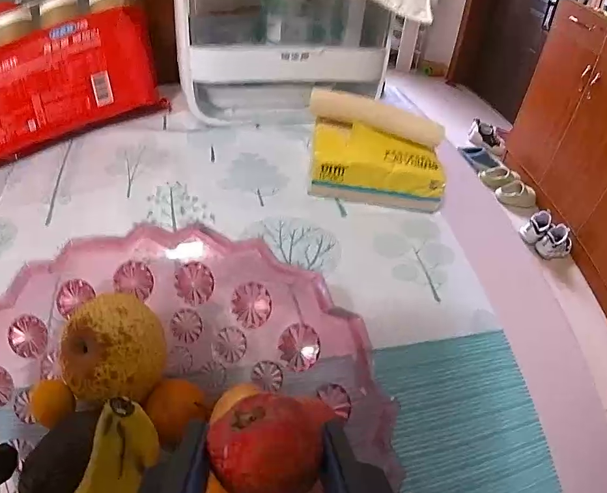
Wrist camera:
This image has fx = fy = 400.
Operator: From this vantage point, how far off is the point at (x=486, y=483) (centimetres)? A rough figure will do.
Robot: 22 centimetres
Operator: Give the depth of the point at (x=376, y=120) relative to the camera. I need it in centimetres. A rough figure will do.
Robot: 38 centimetres
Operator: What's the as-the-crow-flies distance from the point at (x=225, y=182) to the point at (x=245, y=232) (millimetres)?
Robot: 80 millimetres
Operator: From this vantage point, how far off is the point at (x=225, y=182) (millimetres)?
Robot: 412 millimetres
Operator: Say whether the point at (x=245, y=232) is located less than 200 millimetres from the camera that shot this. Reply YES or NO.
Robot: NO
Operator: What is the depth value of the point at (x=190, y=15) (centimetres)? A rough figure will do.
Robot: 37 centimetres
